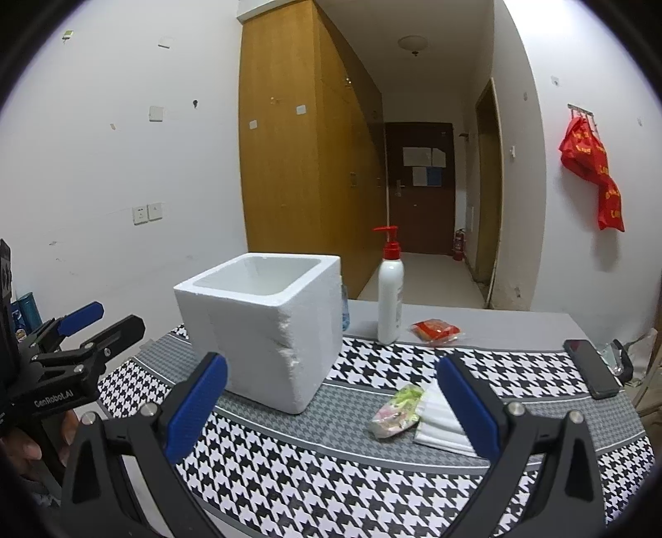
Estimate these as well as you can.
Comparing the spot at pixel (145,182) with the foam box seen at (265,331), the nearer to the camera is the foam box seen at (265,331).
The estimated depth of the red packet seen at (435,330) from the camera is 41.6 cm.
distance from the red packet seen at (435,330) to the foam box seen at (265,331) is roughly 30.4 cm
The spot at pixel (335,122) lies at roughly 152.8 cm from the camera.
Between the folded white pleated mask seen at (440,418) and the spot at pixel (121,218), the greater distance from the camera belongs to the spot at pixel (121,218).
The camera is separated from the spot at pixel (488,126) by 188.8 cm.
